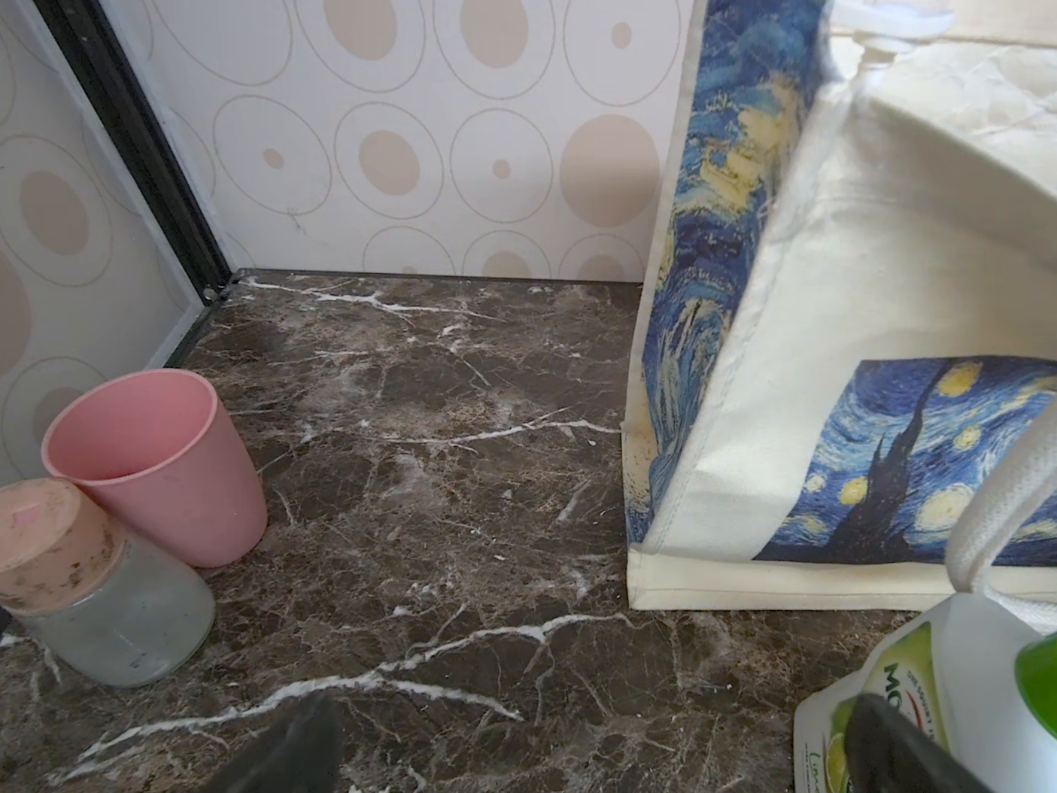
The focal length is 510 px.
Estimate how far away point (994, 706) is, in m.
0.157
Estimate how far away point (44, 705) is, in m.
0.276
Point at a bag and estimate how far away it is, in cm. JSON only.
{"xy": [916, 347], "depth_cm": 18.8}
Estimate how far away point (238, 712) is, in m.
0.280
